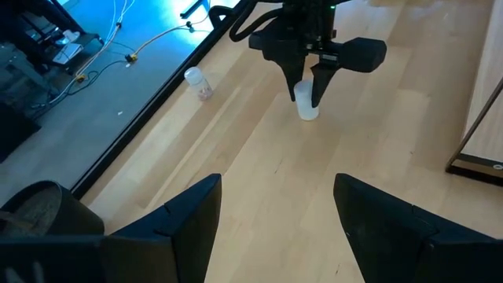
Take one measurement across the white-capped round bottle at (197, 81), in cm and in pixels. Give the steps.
Real size: about 6.8 cm
Edge pixels: (189, 68), (208, 98)
Size in pixels = sqrt((208 - 189)^2 + (98 - 68)^2) = 36 px
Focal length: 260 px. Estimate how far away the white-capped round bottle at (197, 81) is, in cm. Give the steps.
Distance = focal length * real size / size in pixels = 260 * 6.8 / 36 = 49.1 cm
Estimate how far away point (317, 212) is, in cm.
33.1
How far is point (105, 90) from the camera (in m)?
2.542
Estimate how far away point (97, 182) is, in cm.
48.1
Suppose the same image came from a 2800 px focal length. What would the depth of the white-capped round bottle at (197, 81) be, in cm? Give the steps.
Distance = focal length * real size / size in pixels = 2800 * 6.8 / 36 = 528.9 cm
